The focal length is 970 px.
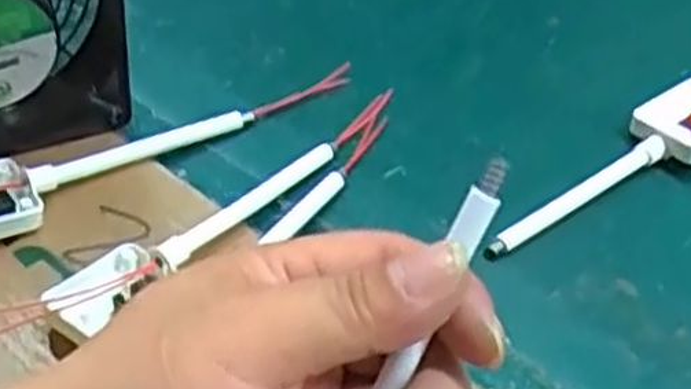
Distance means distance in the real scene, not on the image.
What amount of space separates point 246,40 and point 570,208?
18.1cm

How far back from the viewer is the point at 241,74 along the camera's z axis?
18.74 inches

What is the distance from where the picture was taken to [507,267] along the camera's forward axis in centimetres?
41.2

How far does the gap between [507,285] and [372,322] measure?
0.174 meters

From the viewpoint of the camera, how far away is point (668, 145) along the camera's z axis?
460 mm

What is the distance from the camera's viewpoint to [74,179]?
1.351 ft

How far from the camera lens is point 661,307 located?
16.13 inches

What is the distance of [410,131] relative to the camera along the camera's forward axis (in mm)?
462

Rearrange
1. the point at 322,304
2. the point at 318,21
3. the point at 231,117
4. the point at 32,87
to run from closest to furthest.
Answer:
the point at 322,304
the point at 32,87
the point at 231,117
the point at 318,21

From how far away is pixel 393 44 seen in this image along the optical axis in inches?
20.06

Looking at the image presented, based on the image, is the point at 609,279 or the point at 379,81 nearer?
the point at 609,279

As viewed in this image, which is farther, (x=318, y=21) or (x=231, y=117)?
(x=318, y=21)

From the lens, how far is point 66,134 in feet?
1.405

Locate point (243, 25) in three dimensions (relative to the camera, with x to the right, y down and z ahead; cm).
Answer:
(-5.3, -8.8, 50.1)

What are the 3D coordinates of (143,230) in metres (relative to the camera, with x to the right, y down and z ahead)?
(-0.084, 0.015, 0.401)

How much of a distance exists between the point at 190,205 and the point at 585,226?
0.565 feet

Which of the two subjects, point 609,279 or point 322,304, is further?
point 609,279

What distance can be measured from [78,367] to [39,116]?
0.633 feet

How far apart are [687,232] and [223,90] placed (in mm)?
221

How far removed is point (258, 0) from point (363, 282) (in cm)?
30.2

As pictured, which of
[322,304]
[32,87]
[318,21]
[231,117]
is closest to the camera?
[322,304]

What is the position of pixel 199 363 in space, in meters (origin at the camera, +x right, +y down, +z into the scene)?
(-0.035, 0.041, 0.234)

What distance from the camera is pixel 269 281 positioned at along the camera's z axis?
257mm
